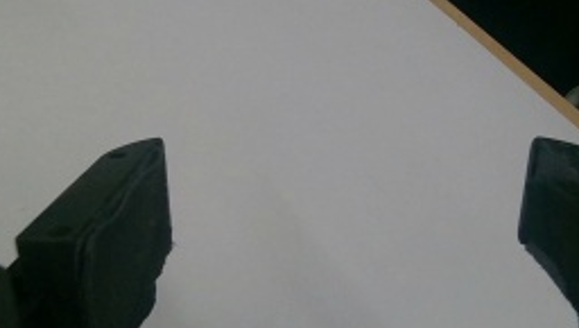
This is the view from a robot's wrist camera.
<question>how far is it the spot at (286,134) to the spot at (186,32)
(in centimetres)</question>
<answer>8.3 cm</answer>
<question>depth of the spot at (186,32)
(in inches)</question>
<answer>The spot at (186,32) sits about 10.6 in away.</answer>
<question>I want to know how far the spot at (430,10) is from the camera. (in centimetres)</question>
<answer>Somewhere near 44.9 cm.</answer>
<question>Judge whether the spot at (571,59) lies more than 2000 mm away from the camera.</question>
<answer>No</answer>
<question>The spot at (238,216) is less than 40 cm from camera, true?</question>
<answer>Yes</answer>
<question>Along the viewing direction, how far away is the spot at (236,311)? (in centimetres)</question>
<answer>I'd estimate 17.5 cm.</answer>
